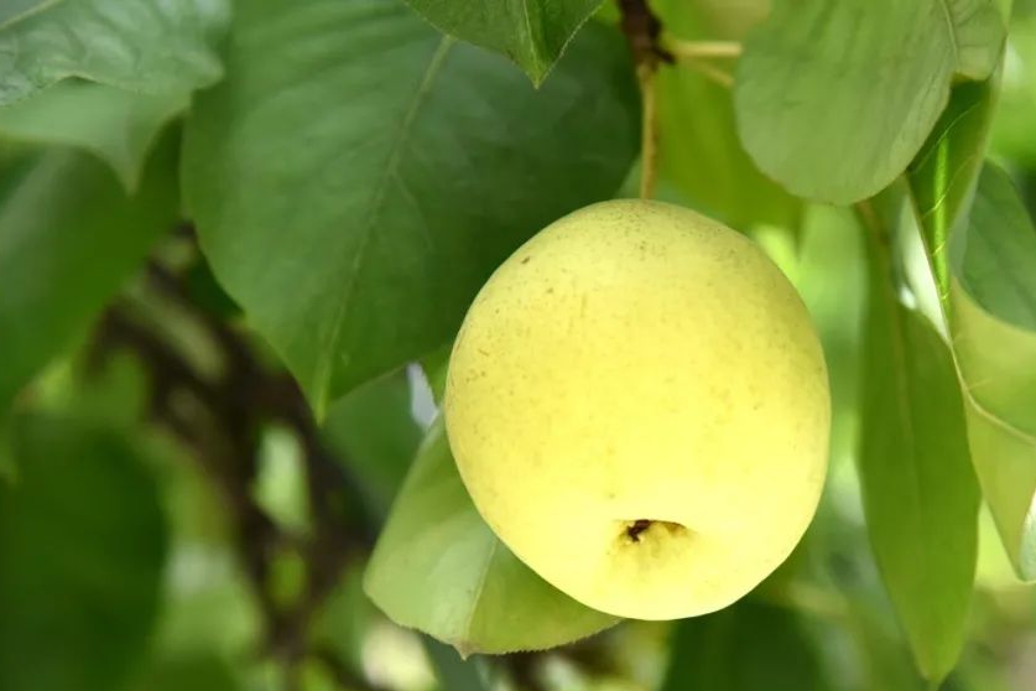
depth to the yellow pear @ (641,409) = 38.6 cm
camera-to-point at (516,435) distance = 39.2 cm
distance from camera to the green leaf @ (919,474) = 45.7 cm
